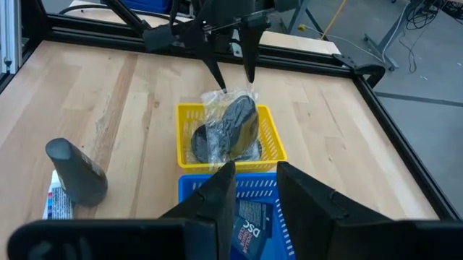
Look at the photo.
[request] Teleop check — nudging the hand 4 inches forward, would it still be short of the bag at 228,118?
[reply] Yep
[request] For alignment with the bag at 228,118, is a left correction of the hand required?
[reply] Yep
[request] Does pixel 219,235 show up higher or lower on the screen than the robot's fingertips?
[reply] Lower
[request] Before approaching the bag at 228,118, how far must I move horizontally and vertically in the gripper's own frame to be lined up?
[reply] Left by 0.6 inches, then down by 1.4 inches
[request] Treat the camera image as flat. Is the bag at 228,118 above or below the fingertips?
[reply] Above
